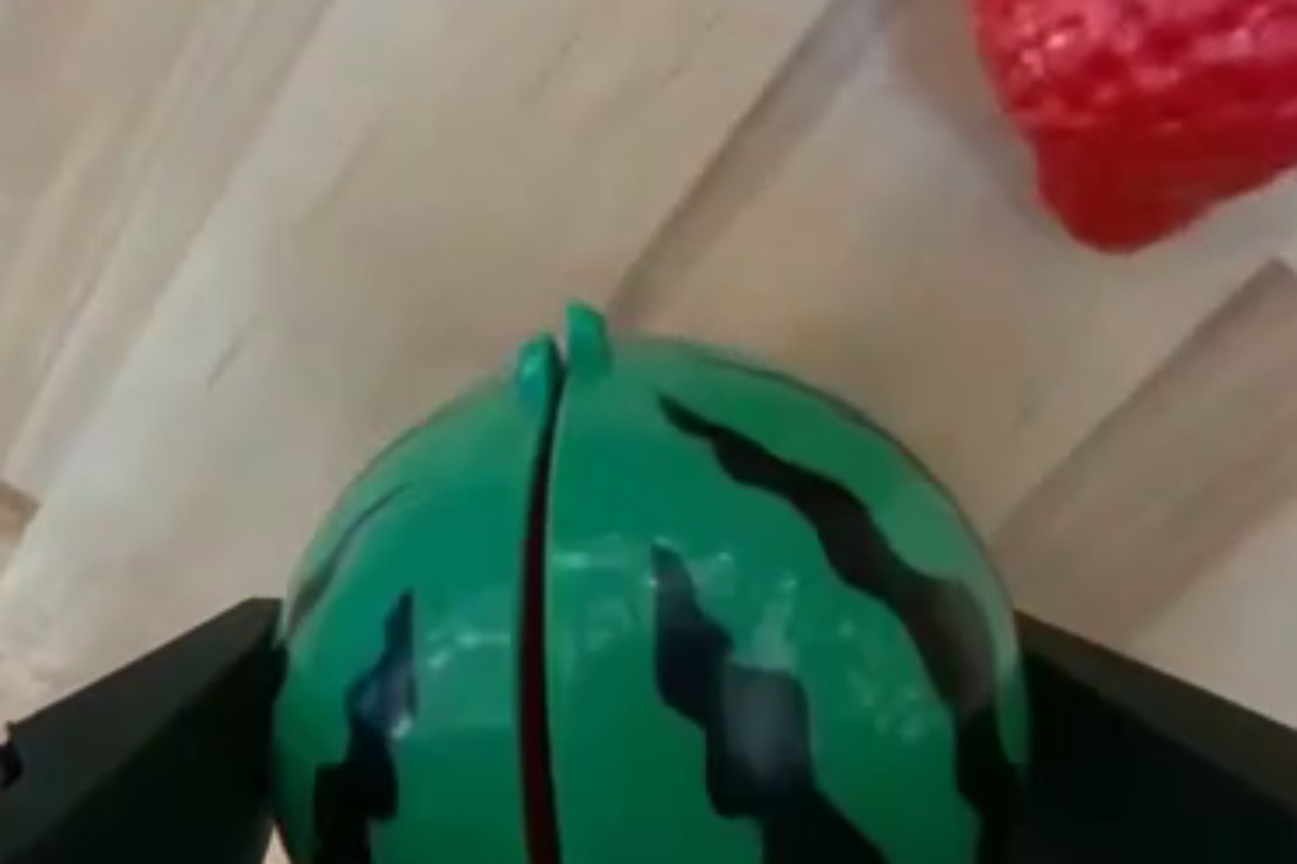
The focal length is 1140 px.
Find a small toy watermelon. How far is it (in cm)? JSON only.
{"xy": [648, 697], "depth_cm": 7.6}
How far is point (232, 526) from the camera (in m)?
0.133
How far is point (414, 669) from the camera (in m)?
0.080
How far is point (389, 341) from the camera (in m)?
0.122
